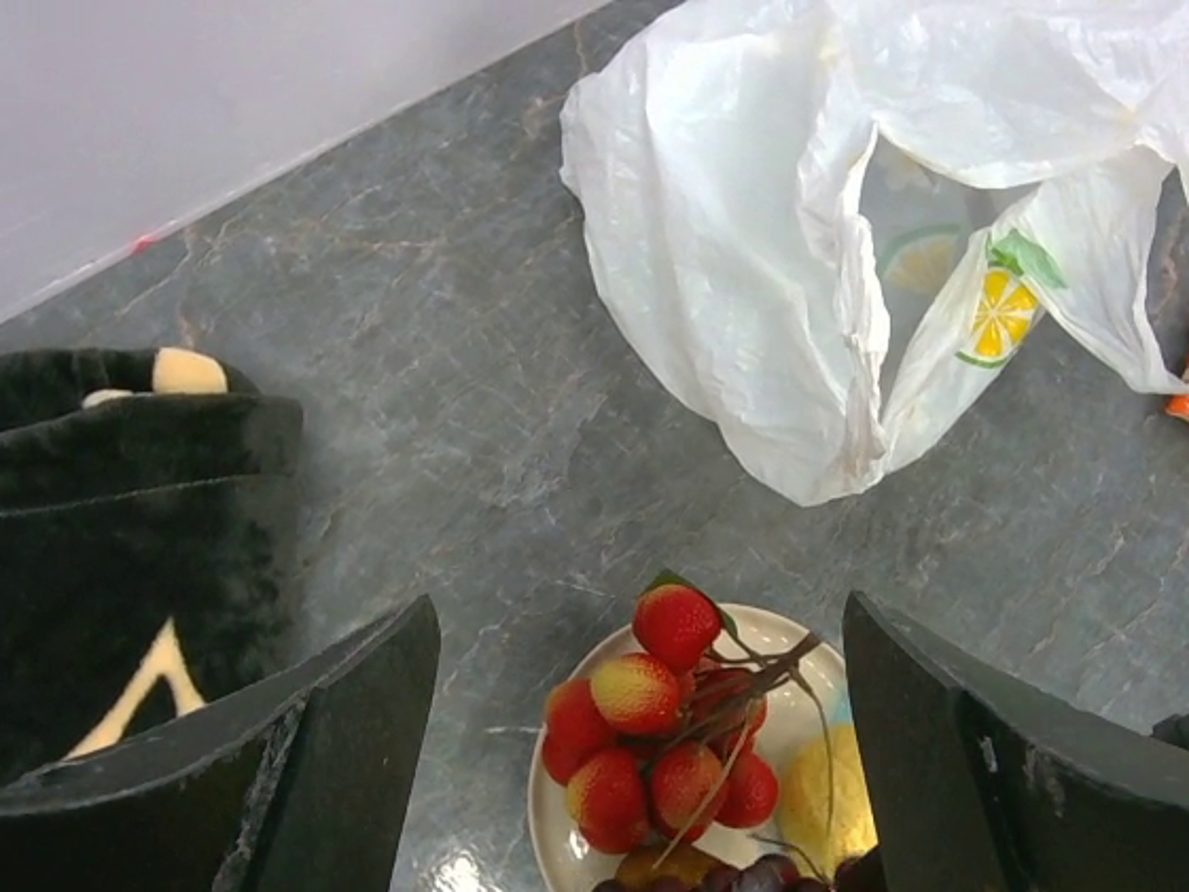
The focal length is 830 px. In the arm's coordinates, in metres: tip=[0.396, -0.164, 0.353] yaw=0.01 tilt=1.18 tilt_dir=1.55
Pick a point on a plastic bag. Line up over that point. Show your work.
Plastic bag: pixel (840, 195)
Going straight down, the gripper lands at: (603, 706)
Error right in the picture ~ 0.086 m
Error up in the picture ~ 0.185 m
Picture right, in the arm's axes = (cos(yaw), sin(yaw)) = (cos(0.01), sin(0.01)) = (1.000, 0.010)
Picture up, in the arm's axes = (-sin(yaw), cos(yaw)) = (-0.010, 1.000)
Move = error right * picture right + error up * picture up = 0.086 * (1.000, 0.010) + 0.185 * (-0.010, 1.000) = (0.084, 0.186) m
Goal = tip + move = (0.396, -0.164) + (0.084, 0.186) = (0.480, 0.022) m
Distance to move = sqrt(0.084**2 + 0.186**2) = 0.204 m
Lined up before moving (within 0.02 m)? 0.204 >= 0.02, so no
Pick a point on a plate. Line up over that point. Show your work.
Plate: pixel (573, 867)
Going straight down, the gripper lands at: (603, 706)
Error right in the picture ~ -0.013 m
Error up in the picture ~ -0.077 m
Picture right, in the arm's axes = (cos(yaw), sin(yaw)) = (cos(0.01), sin(0.01)) = (1.000, 0.010)
Picture up, in the arm's axes = (-sin(yaw), cos(yaw)) = (-0.010, 1.000)
Move = error right * picture right + error up * picture up = -0.013 * (1.000, 0.010) + (-0.077) * (-0.010, 1.000) = (-0.012, -0.077) m
Goal = tip + move = (0.396, -0.164) + (-0.012, -0.077) = (0.384, -0.241) m
Distance to move = sqrt((-0.012)**2 + (-0.077)**2) = 0.078 m
Lined up before moving (within 0.02 m)? 0.078 >= 0.02, so no
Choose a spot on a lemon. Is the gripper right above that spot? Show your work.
Lemon: pixel (802, 806)
Going straight down, the gripper lands at: (603, 706)
Error right in the picture ~ 0.101 m
Error up in the picture ~ -0.045 m
Picture right, in the arm's axes = (cos(yaw), sin(yaw)) = (cos(0.01), sin(0.01)) = (1.000, 0.010)
Picture up, in the arm's axes = (-sin(yaw), cos(yaw)) = (-0.010, 1.000)
Move = error right * picture right + error up * picture up = 0.101 * (1.000, 0.010) + (-0.045) * (-0.010, 1.000) = (0.101, -0.044) m
Goal = tip + move = (0.396, -0.164) + (0.101, -0.044) = (0.497, -0.208) m
Distance to move = sqrt(0.101**2 + (-0.044)**2) = 0.110 m
Lined up (within 0.02 m)? 0.110 >= 0.02, so no
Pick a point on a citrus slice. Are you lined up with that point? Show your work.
Citrus slice: pixel (1005, 316)
Going straight down, the gripper lands at: (603, 706)
Error right in the picture ~ 0.229 m
Error up in the picture ~ 0.222 m
Picture right, in the arm's axes = (cos(yaw), sin(yaw)) = (cos(0.01), sin(0.01)) = (1.000, 0.010)
Picture up, in the arm's axes = (-sin(yaw), cos(yaw)) = (-0.010, 1.000)
Move = error right * picture right + error up * picture up = 0.229 * (1.000, 0.010) + 0.222 * (-0.010, 1.000) = (0.227, 0.224) m
Goal = tip + move = (0.396, -0.164) + (0.227, 0.224) = (0.623, 0.060) m
Distance to move = sqrt(0.227**2 + 0.224**2) = 0.319 m
Lined up (within 0.02 m)? 0.319 >= 0.02, so no
